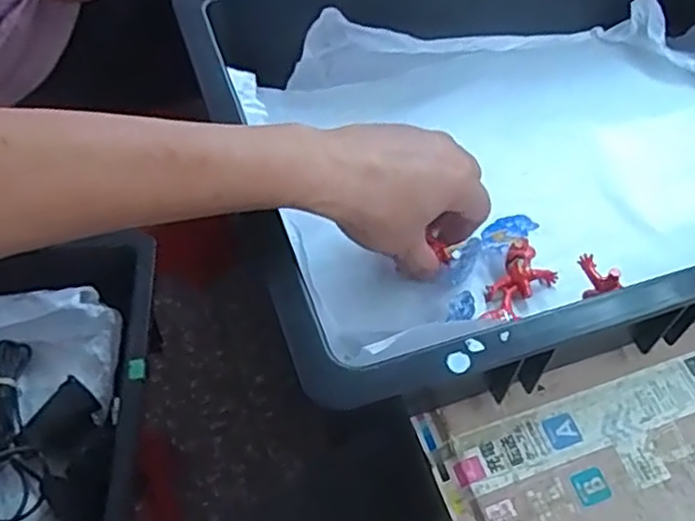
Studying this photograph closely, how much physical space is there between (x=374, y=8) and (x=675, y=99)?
0.25 metres

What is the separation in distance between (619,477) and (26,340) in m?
0.58

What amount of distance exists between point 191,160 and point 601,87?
0.37 metres

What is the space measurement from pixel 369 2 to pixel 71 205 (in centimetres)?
30.1

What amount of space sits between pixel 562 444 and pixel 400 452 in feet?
0.65

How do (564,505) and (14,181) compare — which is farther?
(564,505)

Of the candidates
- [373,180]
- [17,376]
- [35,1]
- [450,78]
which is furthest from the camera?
[35,1]

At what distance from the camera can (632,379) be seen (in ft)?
1.37

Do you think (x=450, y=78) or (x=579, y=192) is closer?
(x=579, y=192)

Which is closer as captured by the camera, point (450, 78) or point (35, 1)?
point (450, 78)

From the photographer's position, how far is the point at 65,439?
0.66 meters

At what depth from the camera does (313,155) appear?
35.0 cm

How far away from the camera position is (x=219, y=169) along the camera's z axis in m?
0.34

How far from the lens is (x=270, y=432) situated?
114.0cm

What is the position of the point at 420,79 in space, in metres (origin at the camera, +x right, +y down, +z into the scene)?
(0.060, -0.143, 0.562)

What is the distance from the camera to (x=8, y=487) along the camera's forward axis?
654 mm

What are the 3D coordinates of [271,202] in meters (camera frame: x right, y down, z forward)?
(-0.035, -0.028, 0.352)

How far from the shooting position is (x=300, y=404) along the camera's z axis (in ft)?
3.76

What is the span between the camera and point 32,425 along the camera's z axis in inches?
25.87

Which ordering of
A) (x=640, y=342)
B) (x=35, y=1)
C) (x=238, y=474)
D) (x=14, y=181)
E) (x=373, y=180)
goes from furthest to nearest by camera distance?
(x=238, y=474) → (x=35, y=1) → (x=640, y=342) → (x=373, y=180) → (x=14, y=181)

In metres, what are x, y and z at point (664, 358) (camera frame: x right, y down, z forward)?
(0.204, 0.062, 0.424)

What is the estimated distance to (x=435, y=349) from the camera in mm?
329

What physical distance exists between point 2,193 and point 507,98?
1.213 ft
